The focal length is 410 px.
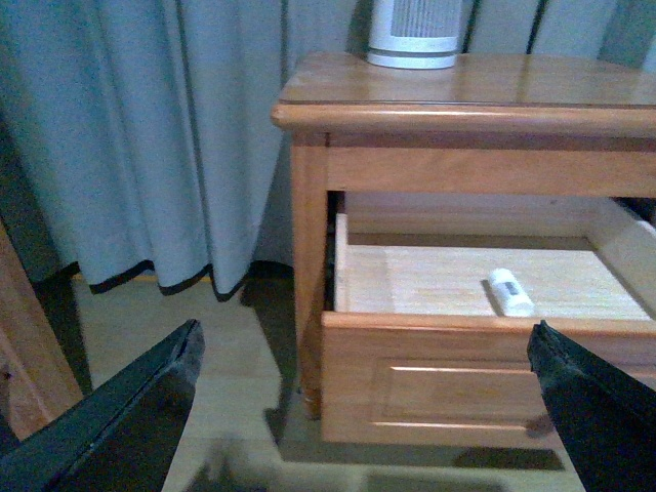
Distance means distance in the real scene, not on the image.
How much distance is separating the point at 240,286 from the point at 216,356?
0.719ft

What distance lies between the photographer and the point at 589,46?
25.27 inches

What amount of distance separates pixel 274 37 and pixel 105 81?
299 millimetres

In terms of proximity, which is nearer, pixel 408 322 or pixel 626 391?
pixel 626 391

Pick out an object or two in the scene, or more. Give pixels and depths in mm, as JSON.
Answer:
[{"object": "drawer", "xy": [481, 359], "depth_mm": 305}, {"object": "nightstand", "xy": [309, 236], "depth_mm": 417}, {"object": "medicine bottle", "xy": [508, 292], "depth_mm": 410}, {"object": "ribbed white container", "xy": [414, 31], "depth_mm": 525}]

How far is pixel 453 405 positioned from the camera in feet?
1.090

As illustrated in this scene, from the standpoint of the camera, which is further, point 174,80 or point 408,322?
point 174,80

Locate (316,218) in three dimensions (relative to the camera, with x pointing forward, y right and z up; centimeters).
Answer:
(40.9, -1.1, 3.3)

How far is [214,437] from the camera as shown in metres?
0.637

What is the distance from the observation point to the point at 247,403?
68.8 cm

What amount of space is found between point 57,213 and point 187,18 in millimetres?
468

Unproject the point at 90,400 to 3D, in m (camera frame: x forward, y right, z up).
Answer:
(0.071, -0.042, -0.026)

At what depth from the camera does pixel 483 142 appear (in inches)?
14.53

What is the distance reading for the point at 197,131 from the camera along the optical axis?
68.1 centimetres

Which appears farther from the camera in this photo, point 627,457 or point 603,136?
point 603,136

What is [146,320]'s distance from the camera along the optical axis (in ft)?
2.779

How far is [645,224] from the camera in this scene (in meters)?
0.427

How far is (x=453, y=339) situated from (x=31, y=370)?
442 millimetres
